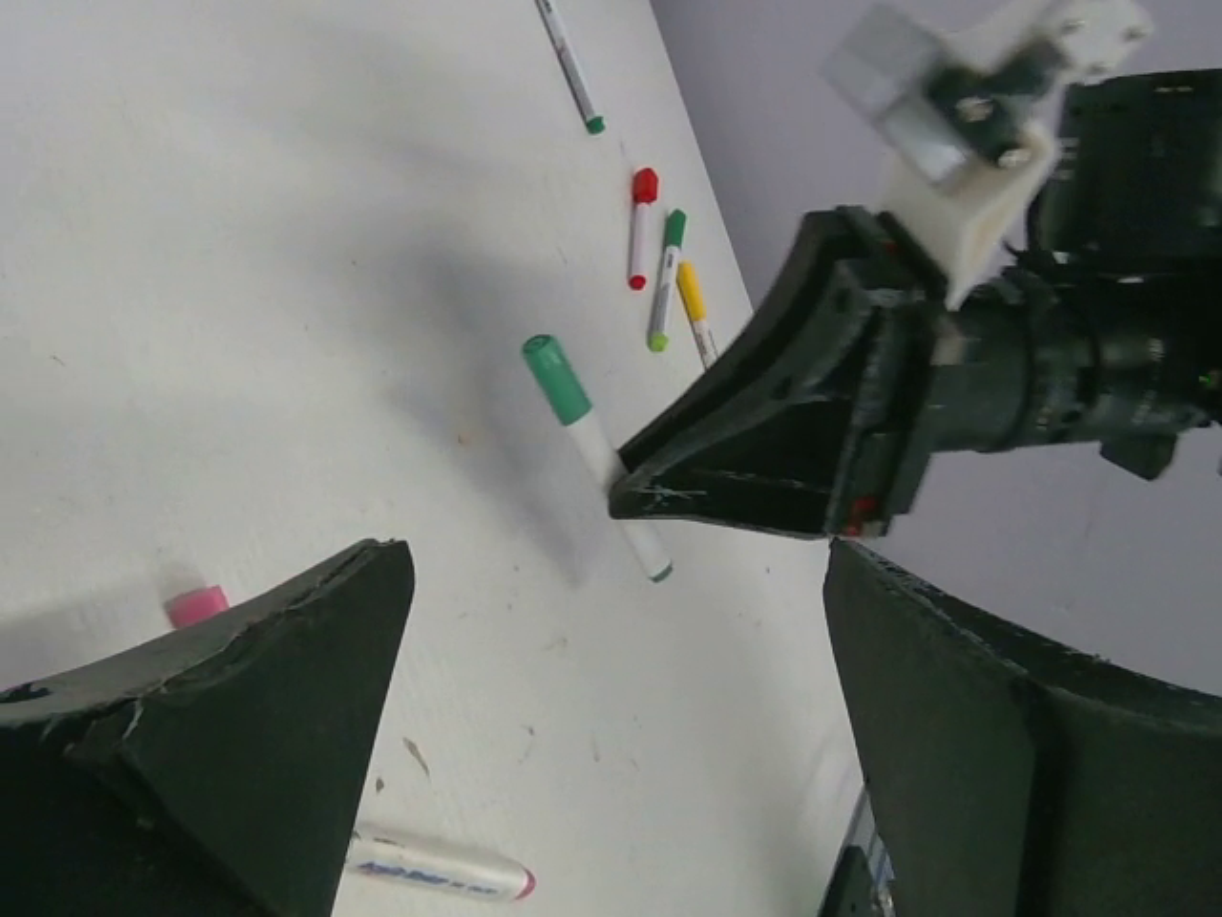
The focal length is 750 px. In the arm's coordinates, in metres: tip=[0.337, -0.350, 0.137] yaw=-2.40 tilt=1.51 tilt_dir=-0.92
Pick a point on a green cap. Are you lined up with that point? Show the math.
Green cap: pixel (558, 379)
Where the gripper would land if lowered straight down: (260, 659)
Offset right in the picture ≈ 0.034 m
Offset up in the picture ≈ 0.090 m
Picture right, in the arm's axes = (cos(yaw), sin(yaw)) = (cos(-2.40), sin(-2.40)) = (-0.737, -0.675)
Picture up, in the arm's axes = (-sin(yaw), cos(yaw)) = (0.675, -0.737)
Move = offset right × picture right + offset up × picture up = 0.034 × (-0.737, -0.675) + 0.090 × (0.675, -0.737) = (0.036, -0.089) m
Target = tip + move = (0.337, -0.350) + (0.036, -0.089) = (0.373, -0.439) m
Length of the move = √(0.036² + (-0.089)²) = 0.096 m
Lined up (within 0.02 m)? 0.096 ≥ 0.02, so no
